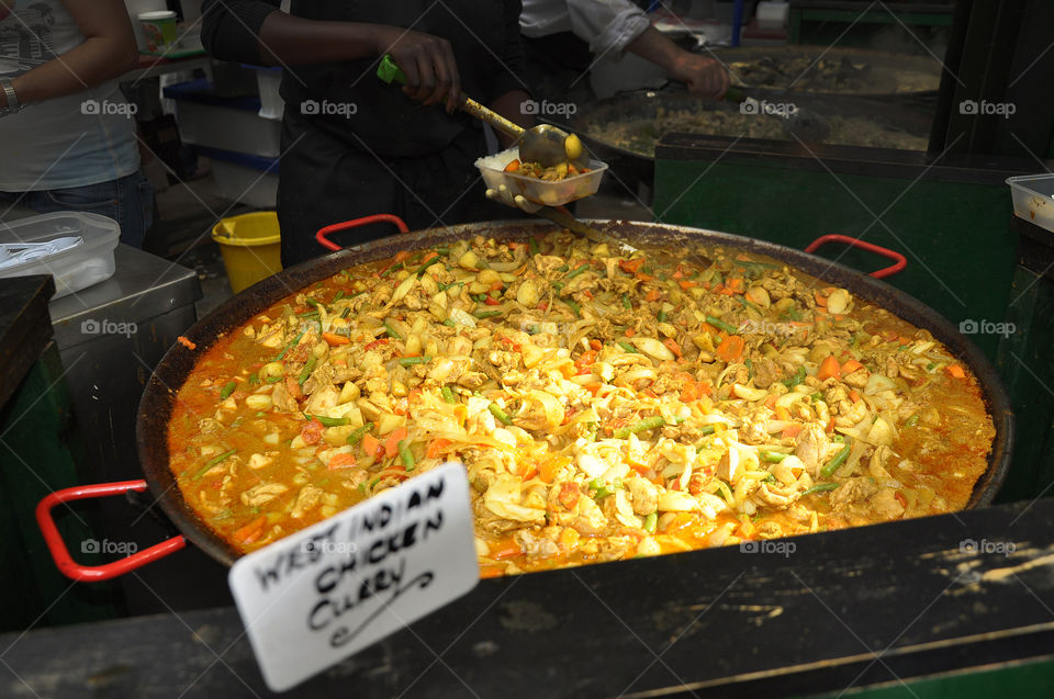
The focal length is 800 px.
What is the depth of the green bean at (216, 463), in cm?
178.0
